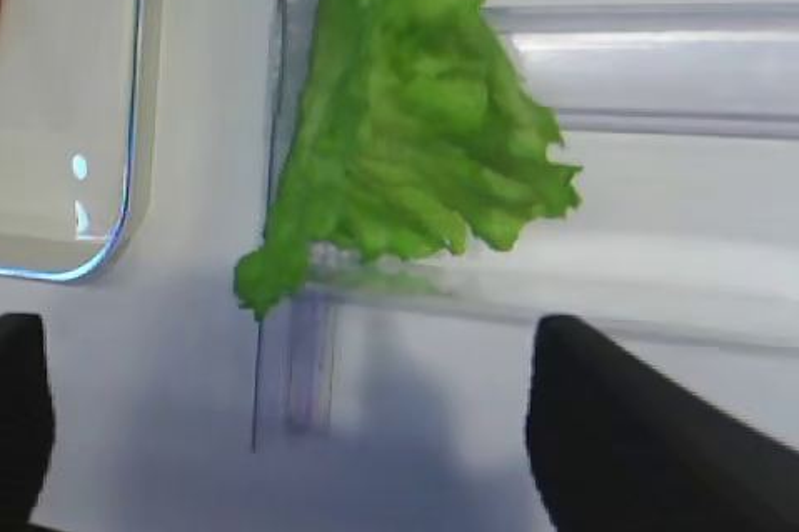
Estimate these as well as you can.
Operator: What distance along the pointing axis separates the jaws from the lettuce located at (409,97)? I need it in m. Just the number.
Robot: 0.071
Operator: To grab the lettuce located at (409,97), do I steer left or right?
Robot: right
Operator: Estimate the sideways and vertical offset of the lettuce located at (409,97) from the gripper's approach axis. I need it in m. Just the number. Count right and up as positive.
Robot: 0.026, 0.020
